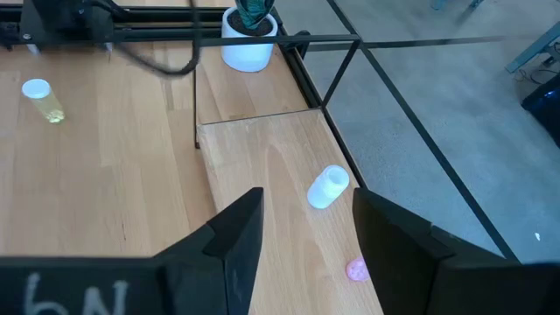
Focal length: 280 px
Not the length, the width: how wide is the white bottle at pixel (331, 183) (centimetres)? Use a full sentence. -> The real-world width of the white bottle at pixel (331, 183) is close to 3.3 centimeters.
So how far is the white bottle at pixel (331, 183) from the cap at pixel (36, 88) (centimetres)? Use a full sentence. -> The vector from the white bottle at pixel (331, 183) to the cap at pixel (36, 88) has a length of 37.7 centimeters.
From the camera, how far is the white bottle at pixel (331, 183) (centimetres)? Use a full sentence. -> The white bottle at pixel (331, 183) lies at roughly 32.1 centimeters from the camera.
